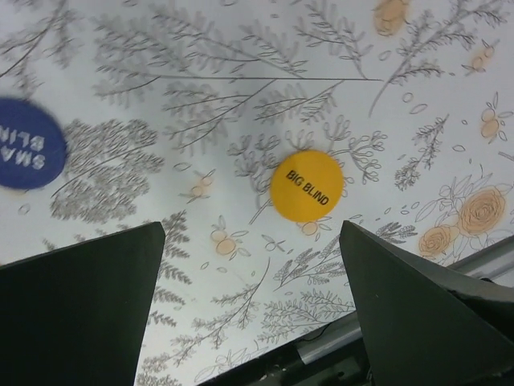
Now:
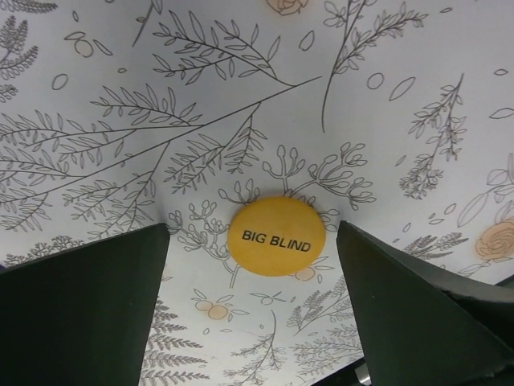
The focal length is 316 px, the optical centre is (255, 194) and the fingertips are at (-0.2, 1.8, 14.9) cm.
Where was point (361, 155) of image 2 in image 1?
[382, 143]
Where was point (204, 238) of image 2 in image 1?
[255, 168]
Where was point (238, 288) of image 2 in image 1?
[255, 226]
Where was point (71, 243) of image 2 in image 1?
[144, 131]
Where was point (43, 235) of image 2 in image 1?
[125, 113]
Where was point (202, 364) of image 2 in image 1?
[179, 306]
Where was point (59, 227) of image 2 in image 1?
[144, 112]
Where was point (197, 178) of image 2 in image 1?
[277, 116]
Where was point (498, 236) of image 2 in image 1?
[433, 237]
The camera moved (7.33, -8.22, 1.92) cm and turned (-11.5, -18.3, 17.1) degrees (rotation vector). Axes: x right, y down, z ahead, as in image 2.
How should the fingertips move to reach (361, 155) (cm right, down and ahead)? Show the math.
Match in image 1: (382, 143)
Lens distortion: small
Without the rotation = (382, 143) rotated by (11.5, 18.3, -17.1) degrees = (497, -8)
Disparity in y = -8 - 155 = -163 px
Pixels from centre = -8 - 194 = -202 px
Depth = (focal length * move down - pixels from centre * move ahead) / disparity = (316 * (-8.22) - (-202) * 1.92) / (-163) = (-2597.52 - (-387.84)) / (-163) = -2209.68 / (-163) = 13.6 cm
Right of the camera = (x - centre x) * depth / focal length = (361 - 255) * 13.6 / 316 = 4.6 cm
Down from the camera = (y - centre y) * depth / focal length = (155 - 194) * 13.6 / 316 = -1.7 cm
Offset = (right, down, depth) - fingertips = (4.6, -1.7, 13.6) - (-0.2, 1.8, 14.9) = (4.8, -3.5, -1.3) cm
Between the fingers? no
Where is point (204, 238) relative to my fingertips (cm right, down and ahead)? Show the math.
Match in image 1: (255, 168)
Lens distortion: small
Without the rotation = (255, 168) rotated by (11.5, 18.3, -17.1) degrees = (342, 85)
Disparity in y = 85 - 238 = -153 px
Pixels from centre = 85 - 194 = -109 px
Depth = (focal length * move down - pixels from centre * move ahead) / disparity = (316 * (-8.22) - (-109) * 1.92) / (-153) = (-2597.52 - (-209.28)) / (-153) = -2388.24 / (-153) = 15.6 cm
Right of the camera = (x - centre x) * depth / focal length = (204 - 255) * 15.6 / 316 = -2.5 cm
Down from the camera = (y - centre y) * depth / focal length = (238 - 194) * 15.6 / 316 = 2.2 cm
Offset = (right, down, depth) - fingertips = (-2.5, 2.2, 15.6) - (-0.2, 1.8, 14.9) = (-2.3, 0.4, 0.7) cm
Between the fingers? maybe
